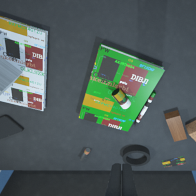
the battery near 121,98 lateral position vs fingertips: 0.5 centimeters left.
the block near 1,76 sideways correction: 25.2 centimeters left.
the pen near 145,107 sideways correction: 6.2 centimeters right.
